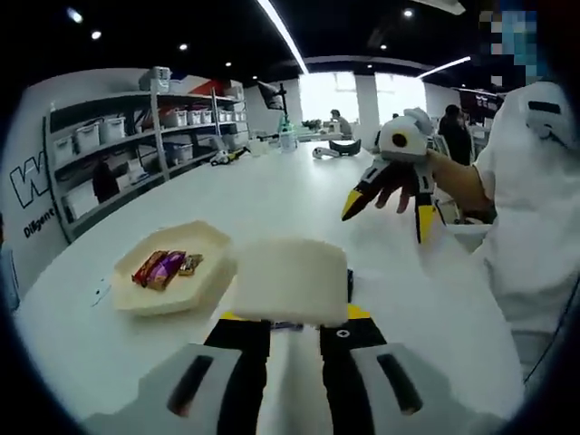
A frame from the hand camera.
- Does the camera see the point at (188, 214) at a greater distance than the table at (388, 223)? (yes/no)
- Yes
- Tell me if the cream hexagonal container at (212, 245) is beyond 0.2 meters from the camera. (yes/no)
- Yes
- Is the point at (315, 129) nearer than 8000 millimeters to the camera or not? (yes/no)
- Yes
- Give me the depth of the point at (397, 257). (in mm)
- The point at (397, 257) has a depth from the camera of 227 millimeters.
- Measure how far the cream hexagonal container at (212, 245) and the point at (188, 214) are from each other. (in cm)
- The cream hexagonal container at (212, 245) and the point at (188, 214) sit about 21.8 centimeters from each other.
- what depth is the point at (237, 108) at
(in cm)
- The z-distance from the camera to the point at (237, 108) is 400.0 centimeters.
